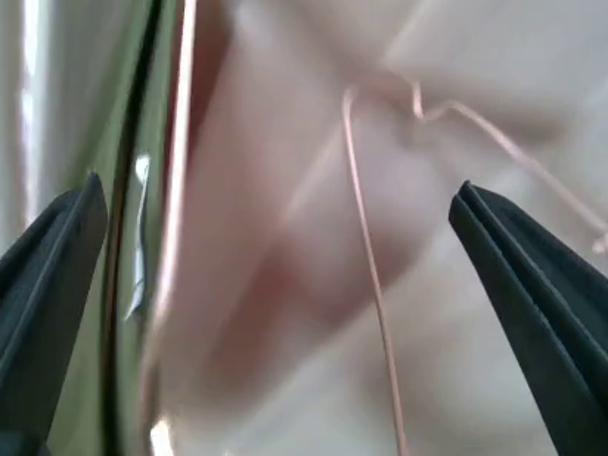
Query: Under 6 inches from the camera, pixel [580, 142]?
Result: No
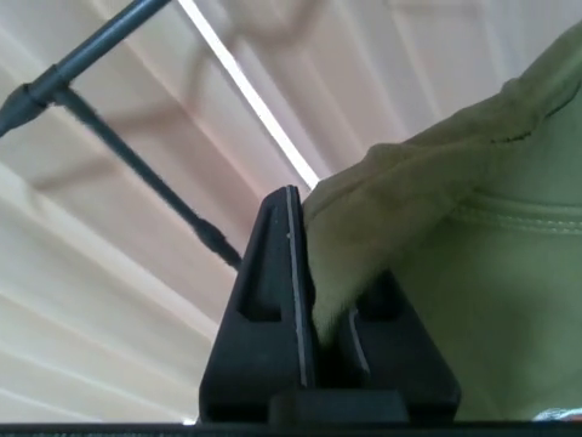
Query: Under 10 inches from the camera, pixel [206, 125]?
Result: No
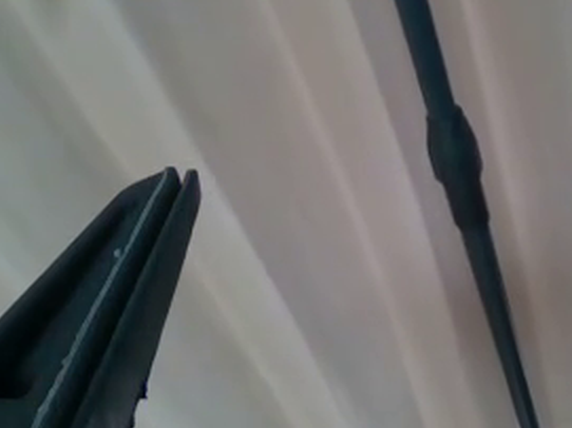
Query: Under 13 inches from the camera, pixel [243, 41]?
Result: No
